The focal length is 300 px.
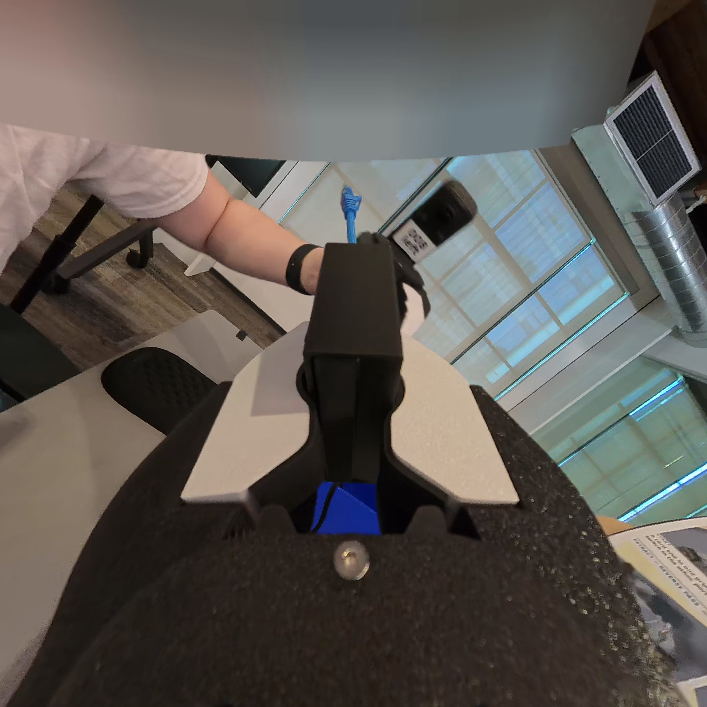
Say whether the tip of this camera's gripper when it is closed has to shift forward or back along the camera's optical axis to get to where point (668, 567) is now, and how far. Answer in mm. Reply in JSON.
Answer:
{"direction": "forward", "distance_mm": 224}

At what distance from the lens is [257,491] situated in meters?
0.063

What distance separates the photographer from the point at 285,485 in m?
0.067

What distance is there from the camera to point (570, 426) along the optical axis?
3.214 m

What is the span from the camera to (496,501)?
0.202 ft

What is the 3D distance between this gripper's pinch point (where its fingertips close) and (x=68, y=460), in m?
0.321

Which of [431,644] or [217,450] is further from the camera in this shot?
[217,450]

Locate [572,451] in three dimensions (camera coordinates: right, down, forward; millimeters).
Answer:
(2849, 1270, 3854)

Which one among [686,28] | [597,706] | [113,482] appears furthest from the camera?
[686,28]

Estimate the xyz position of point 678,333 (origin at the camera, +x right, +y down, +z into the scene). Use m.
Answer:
(3.108, -0.195, 2.837)

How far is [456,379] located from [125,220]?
2.968 meters

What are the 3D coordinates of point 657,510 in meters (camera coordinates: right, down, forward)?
(4.406, 2.268, 4.294)

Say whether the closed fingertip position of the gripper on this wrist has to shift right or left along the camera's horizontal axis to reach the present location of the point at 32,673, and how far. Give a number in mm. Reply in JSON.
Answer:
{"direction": "left", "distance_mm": 43}

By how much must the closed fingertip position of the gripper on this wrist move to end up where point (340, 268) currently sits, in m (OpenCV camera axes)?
(-0.004, -0.016, -0.050)

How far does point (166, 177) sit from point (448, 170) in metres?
2.990

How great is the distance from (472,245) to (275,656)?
330.6 centimetres

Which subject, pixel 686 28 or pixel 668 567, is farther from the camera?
pixel 686 28

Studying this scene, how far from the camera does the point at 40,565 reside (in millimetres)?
220

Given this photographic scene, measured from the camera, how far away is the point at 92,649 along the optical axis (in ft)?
0.129

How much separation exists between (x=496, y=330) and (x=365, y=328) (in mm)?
3533

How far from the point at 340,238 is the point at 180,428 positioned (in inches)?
117.30

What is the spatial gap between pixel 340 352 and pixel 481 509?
0.145 ft

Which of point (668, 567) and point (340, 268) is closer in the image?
point (340, 268)

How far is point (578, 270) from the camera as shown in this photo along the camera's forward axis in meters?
3.045

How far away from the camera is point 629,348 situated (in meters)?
2.946

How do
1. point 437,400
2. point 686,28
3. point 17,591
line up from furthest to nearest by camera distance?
point 686,28, point 17,591, point 437,400

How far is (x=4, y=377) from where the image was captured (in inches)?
15.13
